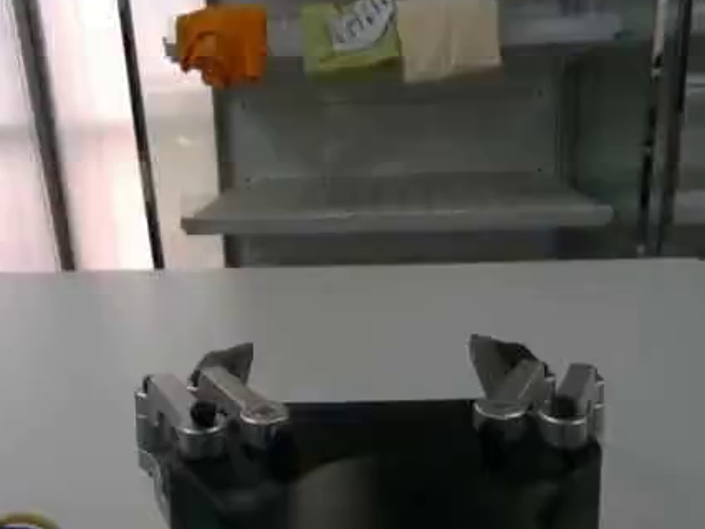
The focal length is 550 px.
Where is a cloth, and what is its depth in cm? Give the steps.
Position in the image: (447, 22)
Edges: (400, 41), (499, 30)
Size in pixels = √((499 − 400)² + (41 − 30)²) = 100 px
Real size ≈ 19.1 cm
Distance from the camera = focal length × real size / size in pixels = 550 × 19.1 / 100 = 105.0 cm
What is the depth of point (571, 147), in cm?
141.3
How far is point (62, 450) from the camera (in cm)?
32.4
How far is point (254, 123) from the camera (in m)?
1.512
